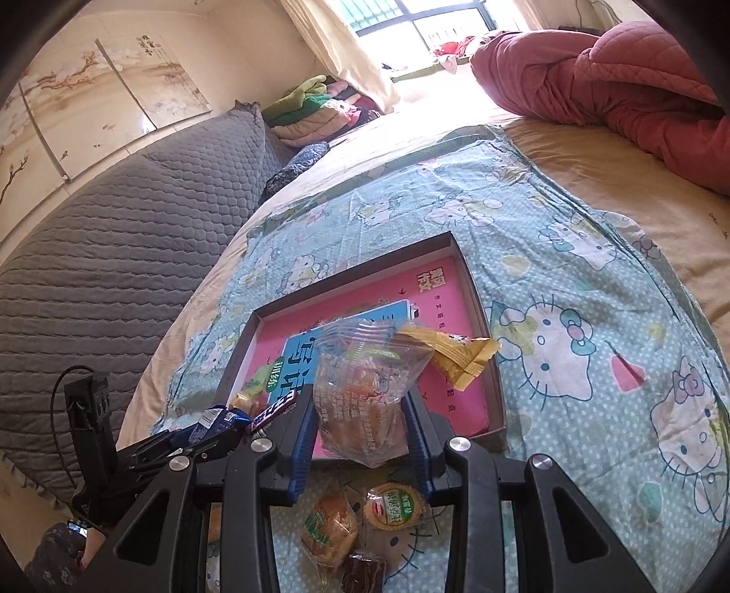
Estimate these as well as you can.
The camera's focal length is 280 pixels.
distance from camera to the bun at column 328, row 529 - 138 millimeters.
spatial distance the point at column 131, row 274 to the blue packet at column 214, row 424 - 681 millimeters.
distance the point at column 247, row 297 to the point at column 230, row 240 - 583 millimeters.
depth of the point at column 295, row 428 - 87 millimeters.
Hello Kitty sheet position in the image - column 593, row 319
